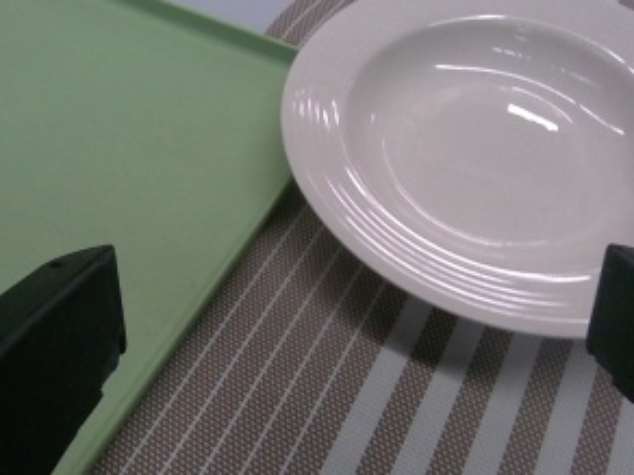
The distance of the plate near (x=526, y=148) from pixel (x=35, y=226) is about 25 centimeters.
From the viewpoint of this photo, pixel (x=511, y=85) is 26 centimeters away.
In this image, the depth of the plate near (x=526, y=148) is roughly 24 centimeters.
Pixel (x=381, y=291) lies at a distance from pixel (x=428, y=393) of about 5 centimeters.
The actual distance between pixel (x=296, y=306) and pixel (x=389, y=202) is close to 6 centimeters.
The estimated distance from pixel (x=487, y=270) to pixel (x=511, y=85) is 13 centimeters.
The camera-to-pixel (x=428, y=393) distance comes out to 19 centimeters.
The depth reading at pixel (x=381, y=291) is 21 centimeters.
